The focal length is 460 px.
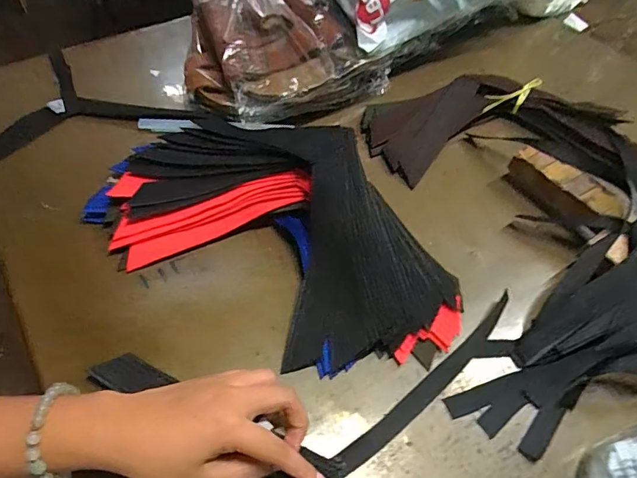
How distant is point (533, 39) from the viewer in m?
0.775

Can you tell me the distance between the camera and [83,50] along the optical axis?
650 millimetres

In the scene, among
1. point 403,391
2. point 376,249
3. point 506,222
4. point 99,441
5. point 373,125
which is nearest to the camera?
point 99,441

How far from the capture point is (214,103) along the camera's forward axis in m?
0.528

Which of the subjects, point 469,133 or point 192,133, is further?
point 469,133

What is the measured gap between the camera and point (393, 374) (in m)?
0.378

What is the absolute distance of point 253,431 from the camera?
295 millimetres

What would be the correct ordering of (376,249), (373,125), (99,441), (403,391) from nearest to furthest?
(99,441)
(403,391)
(376,249)
(373,125)

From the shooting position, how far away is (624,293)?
395 mm

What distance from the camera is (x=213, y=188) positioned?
443mm

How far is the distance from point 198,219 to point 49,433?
21.7 cm

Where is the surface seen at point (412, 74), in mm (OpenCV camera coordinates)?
(124, -221, 633)

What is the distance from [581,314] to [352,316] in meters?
0.186

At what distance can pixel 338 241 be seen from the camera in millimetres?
423

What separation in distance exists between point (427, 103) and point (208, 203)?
307 mm

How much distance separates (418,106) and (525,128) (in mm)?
136

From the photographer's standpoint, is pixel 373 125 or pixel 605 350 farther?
pixel 373 125

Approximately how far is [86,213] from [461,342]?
36.5 centimetres

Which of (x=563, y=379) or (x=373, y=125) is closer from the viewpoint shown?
(x=563, y=379)

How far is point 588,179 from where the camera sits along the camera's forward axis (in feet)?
1.598

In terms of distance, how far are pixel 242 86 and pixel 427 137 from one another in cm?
22.3

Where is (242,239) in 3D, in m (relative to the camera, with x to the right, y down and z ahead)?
(-0.074, 0.000, 0.440)

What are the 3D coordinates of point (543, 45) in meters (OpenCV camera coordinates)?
(0.362, -0.314, 0.781)
